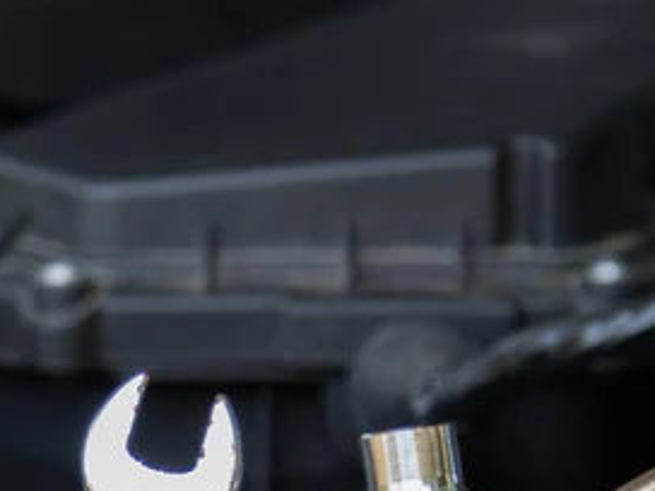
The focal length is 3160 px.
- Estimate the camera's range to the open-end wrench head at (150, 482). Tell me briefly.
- Approximately 70.6 cm.
